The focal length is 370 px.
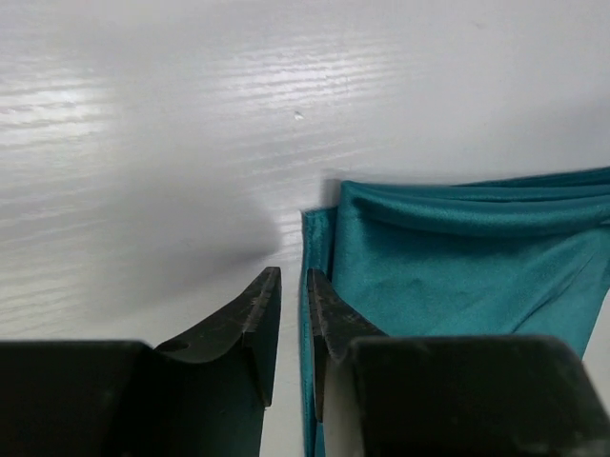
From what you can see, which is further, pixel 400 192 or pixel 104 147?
pixel 400 192

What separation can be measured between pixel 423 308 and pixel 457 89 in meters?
0.116

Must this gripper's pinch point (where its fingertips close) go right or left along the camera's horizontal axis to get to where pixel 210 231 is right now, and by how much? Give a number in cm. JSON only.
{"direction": "left", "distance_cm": 3.4}

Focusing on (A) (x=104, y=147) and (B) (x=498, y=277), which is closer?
(A) (x=104, y=147)

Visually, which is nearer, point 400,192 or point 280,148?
point 280,148

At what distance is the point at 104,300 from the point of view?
0.479 feet

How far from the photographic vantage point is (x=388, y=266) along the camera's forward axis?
7.51 inches

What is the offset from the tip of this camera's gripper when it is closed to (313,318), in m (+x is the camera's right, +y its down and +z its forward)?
(0.007, 0.005, -0.057)

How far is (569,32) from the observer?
188 mm

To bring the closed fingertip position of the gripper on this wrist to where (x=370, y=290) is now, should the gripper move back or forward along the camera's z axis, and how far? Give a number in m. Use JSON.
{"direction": "forward", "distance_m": 0.043}

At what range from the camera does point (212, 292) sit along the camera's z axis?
0.162m

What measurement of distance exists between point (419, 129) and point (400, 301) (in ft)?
0.296

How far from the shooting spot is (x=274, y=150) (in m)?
0.151

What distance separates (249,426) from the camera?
0.074 metres

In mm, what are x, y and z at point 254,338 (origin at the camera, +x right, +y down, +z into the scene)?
(-12, 23, 81)

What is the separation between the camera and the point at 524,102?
0.632 ft

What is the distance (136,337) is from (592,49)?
269mm

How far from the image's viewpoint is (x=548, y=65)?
0.624 ft

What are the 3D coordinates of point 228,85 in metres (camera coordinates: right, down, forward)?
(-0.029, -0.055, 0.137)

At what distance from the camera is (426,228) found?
185 mm

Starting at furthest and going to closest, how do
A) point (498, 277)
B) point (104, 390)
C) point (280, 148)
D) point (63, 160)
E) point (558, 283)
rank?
point (558, 283) → point (498, 277) → point (280, 148) → point (63, 160) → point (104, 390)

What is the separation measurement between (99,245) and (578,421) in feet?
0.485

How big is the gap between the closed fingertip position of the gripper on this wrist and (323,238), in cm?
3.1

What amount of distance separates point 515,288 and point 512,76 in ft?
0.420

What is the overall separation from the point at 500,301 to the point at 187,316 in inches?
7.42

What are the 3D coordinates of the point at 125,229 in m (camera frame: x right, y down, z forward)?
(-0.069, -0.001, 0.140)

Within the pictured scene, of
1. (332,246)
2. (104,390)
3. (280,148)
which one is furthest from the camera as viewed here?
(332,246)
